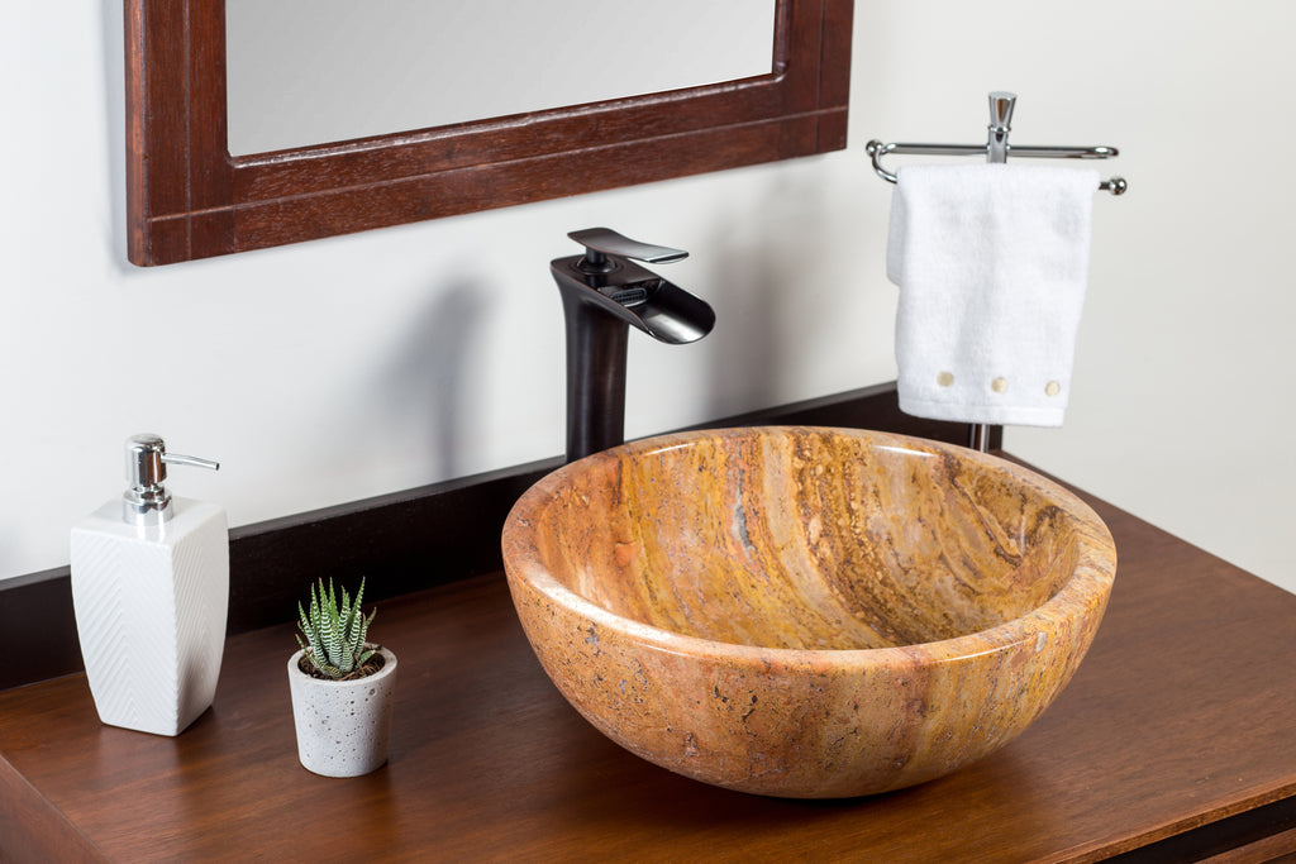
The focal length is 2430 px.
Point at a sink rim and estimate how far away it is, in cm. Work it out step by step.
Location: (948, 649)
Edge pixels: (501, 545), (1114, 572)
Apparent size = sqrt((1114 - 501)**2 + (572 - 545)**2) = 614 px
True size ~ 40.0 cm
Depth = focal length * true size / apparent size = 2430 * 40.0 / 614 = 158.3 cm
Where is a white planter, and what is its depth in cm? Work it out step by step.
Location: (342, 719)
Edge pixels: (319, 773), (380, 648)
Apparent size = sqrt((380 - 319)**2 + (773 - 648)**2) = 139 px
True size ~ 9.3 cm
Depth = focal length * true size / apparent size = 2430 * 9.3 / 139 = 162.6 cm
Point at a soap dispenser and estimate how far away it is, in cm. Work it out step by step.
Location: (152, 596)
Edge pixels: (152, 435), (152, 731)
Apparent size = 731 - 435 = 296 px
True size ~ 20.0 cm
Depth = focal length * true size / apparent size = 2430 * 20.0 / 296 = 164.2 cm
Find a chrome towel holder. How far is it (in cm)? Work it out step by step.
Location: (996, 156)
Edge pixels: (973, 448), (1003, 91)
Apparent size = sqrt((1003 - 973)**2 + (448 - 91)**2) = 358 px
True size ~ 28.8 cm
Depth = focal length * true size / apparent size = 2430 * 28.8 / 358 = 195.5 cm
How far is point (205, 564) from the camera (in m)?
1.653
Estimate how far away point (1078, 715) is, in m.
1.722
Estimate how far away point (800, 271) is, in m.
2.056
